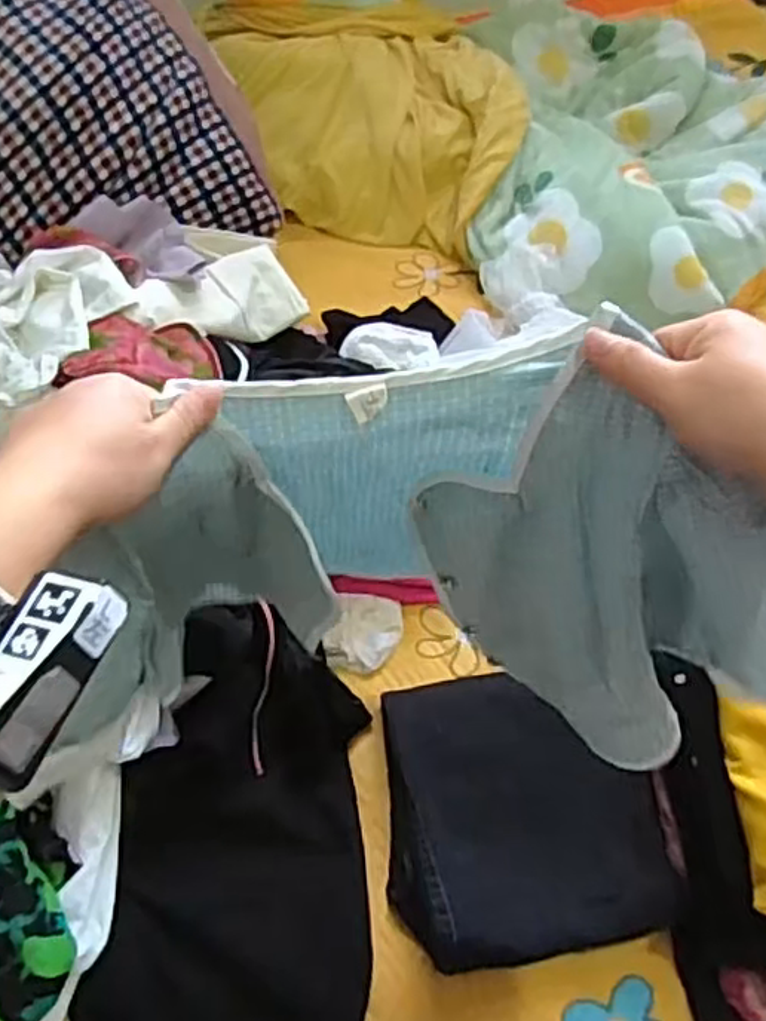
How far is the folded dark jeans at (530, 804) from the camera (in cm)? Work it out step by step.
Edges: (503, 672), (503, 968)
Real size: about 28.4 cm
Size in pixels = 968 - 672 = 296 px
Focal length: about 900 px
Depth = focal length * real size / size in pixels = 900 * 28.4 / 296 = 86.4 cm
